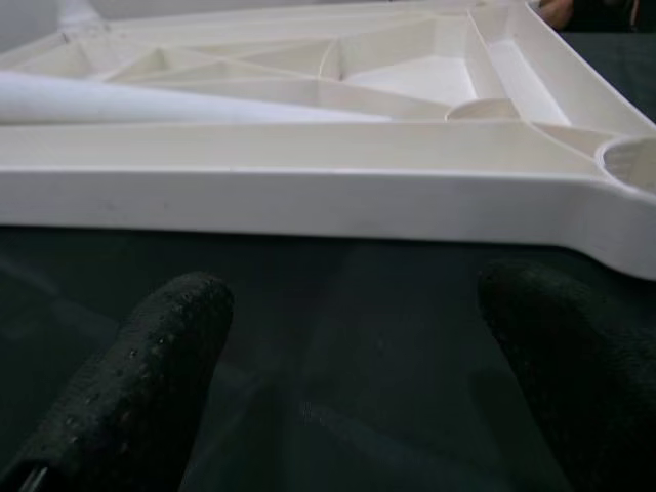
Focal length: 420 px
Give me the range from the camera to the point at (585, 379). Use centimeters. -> Somewhere near 6.7 centimeters.
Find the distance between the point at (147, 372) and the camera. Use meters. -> 0.061 meters, roughly.
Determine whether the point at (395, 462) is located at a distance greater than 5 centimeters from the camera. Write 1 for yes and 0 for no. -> 1
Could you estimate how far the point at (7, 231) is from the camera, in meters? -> Looks like 0.196 meters.
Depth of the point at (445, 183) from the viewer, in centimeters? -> Its depth is about 13.9 centimeters.
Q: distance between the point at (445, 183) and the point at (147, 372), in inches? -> It's about 4.3 inches.
